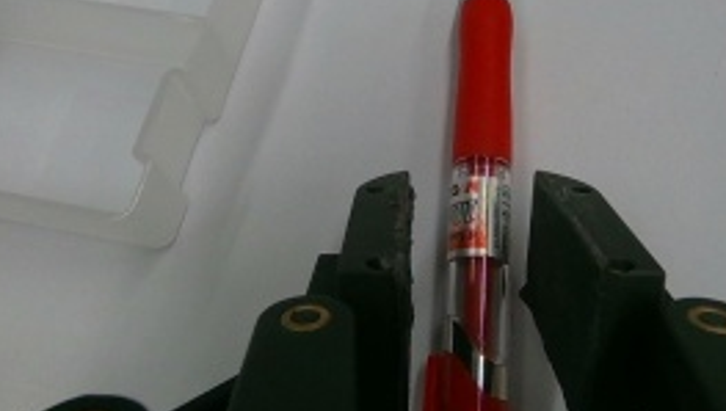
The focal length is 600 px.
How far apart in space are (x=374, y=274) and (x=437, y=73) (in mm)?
72

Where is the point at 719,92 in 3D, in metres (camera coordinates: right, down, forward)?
(0.078, -0.025, 0.123)

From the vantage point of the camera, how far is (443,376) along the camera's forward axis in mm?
102

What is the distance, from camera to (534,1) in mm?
136

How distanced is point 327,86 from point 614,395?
0.09 m

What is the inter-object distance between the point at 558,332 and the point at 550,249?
0.01 m

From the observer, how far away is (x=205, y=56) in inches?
5.38

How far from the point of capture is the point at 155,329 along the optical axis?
0.12 m

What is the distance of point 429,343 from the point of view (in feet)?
0.37

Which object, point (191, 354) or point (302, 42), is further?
point (302, 42)

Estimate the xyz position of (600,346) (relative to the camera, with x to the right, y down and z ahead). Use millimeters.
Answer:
(29, 17, 71)

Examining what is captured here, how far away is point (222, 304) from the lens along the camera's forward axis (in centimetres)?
12.1

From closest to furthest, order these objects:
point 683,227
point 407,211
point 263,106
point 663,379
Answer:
1. point 663,379
2. point 407,211
3. point 683,227
4. point 263,106

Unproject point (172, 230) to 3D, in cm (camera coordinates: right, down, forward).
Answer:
(-3.8, 0.5, 12.4)

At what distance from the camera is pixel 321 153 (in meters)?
0.13

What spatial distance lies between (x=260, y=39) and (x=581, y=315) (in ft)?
0.32

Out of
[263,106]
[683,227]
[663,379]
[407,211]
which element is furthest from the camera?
[263,106]

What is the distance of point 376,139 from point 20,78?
3.30 inches

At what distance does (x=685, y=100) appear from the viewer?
12.3 centimetres

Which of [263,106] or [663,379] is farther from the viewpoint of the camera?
[263,106]

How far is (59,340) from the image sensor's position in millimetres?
122

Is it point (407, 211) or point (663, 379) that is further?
point (407, 211)

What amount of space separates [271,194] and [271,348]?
65mm
